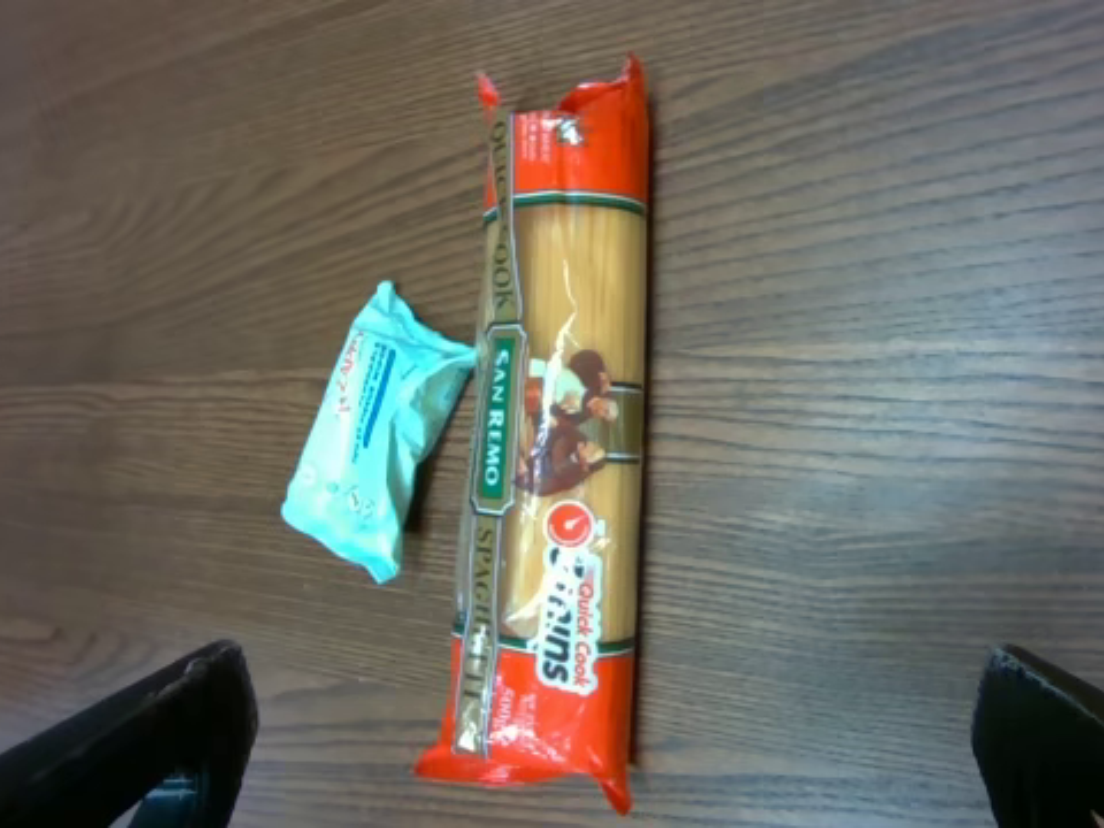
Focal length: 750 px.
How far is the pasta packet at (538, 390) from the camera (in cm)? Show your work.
Real size: about 27.6 cm
Edge pixels: (523, 783), (549, 112)
Apparent size = sqrt((549 - 523)^2 + (783 - 112)^2) = 672 px
Distance = focal length * real size / apparent size = 750 * 27.6 / 672 = 30.8 cm
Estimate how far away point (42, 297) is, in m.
0.53
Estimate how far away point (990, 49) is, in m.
0.28
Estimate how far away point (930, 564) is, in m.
0.28
